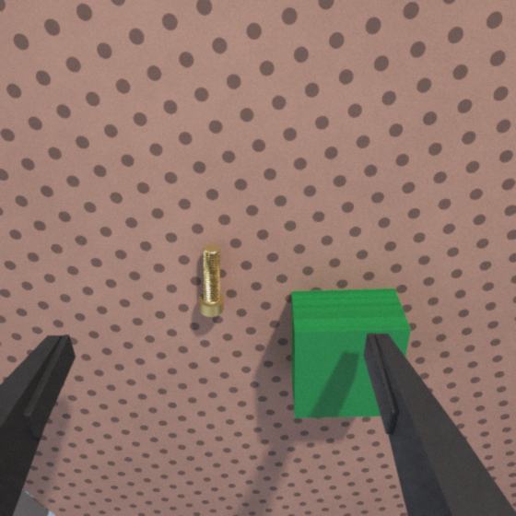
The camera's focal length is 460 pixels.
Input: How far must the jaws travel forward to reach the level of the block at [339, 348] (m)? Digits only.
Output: 0.008
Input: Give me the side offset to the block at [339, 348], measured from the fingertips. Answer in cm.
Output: 4.0 right
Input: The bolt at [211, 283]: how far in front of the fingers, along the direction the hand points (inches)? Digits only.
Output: 1.0
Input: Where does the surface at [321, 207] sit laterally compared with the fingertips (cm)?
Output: 3.4 right
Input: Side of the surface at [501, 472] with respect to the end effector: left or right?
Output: right
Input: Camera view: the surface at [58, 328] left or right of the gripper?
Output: left
